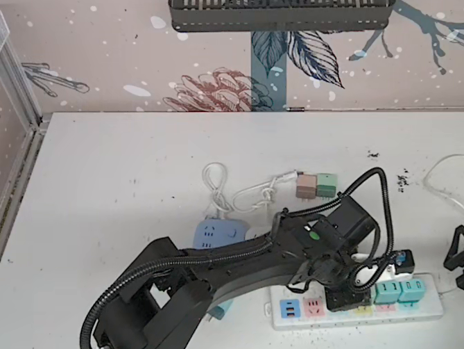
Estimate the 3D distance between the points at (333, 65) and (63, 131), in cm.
67.1
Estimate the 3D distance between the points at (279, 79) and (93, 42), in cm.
43.3
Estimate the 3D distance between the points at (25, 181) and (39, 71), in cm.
26.1
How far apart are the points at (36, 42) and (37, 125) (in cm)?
23.4
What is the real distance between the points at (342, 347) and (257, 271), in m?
0.38
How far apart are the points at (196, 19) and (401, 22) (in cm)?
45.6
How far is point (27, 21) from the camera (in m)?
1.08
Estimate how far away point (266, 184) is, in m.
1.07
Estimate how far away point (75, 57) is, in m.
1.15
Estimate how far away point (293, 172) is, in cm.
109.3
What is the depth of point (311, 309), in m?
0.89
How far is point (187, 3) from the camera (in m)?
0.95
